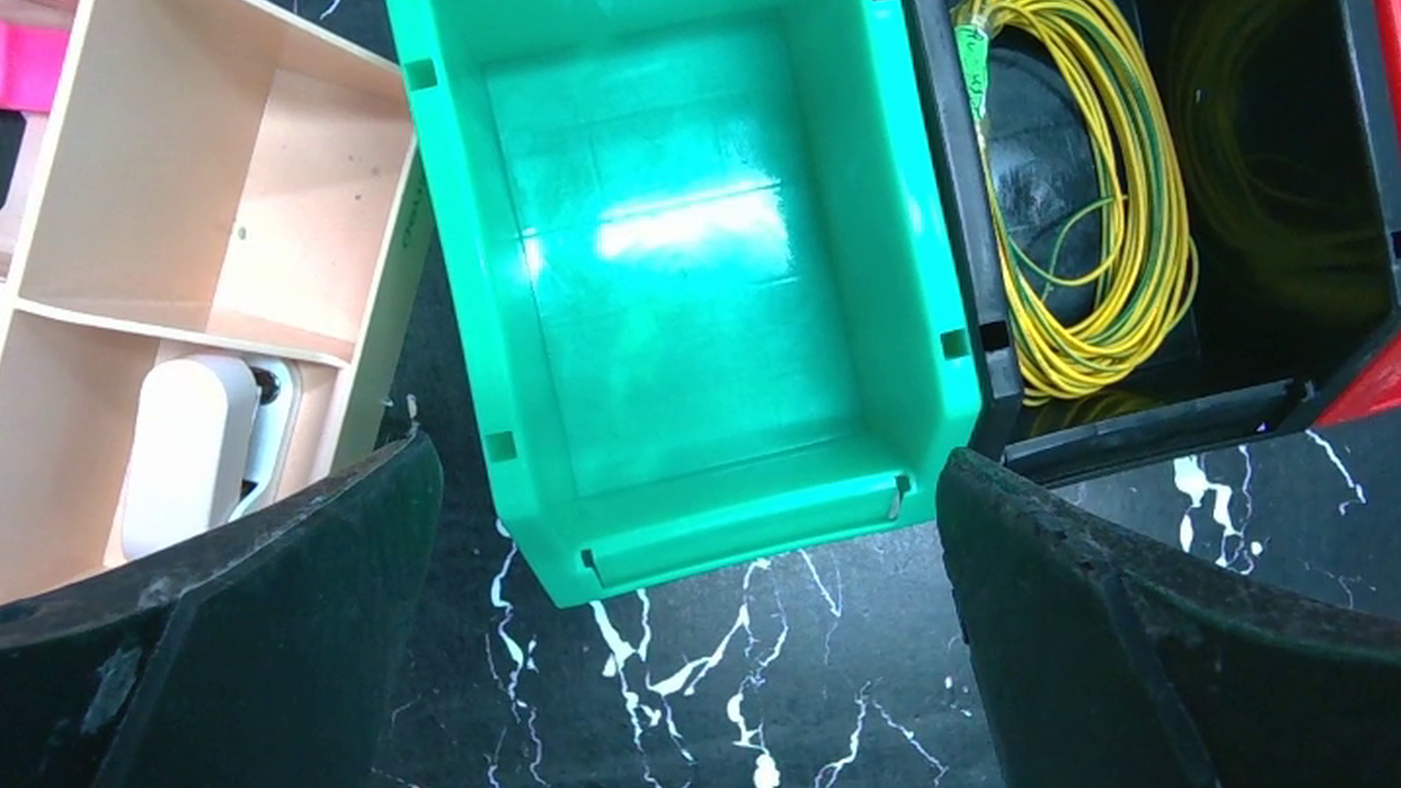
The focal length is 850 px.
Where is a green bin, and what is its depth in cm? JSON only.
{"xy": [656, 45], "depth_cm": 27.3}
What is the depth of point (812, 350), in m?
0.28
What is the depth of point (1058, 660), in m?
0.10
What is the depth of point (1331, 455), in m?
0.30
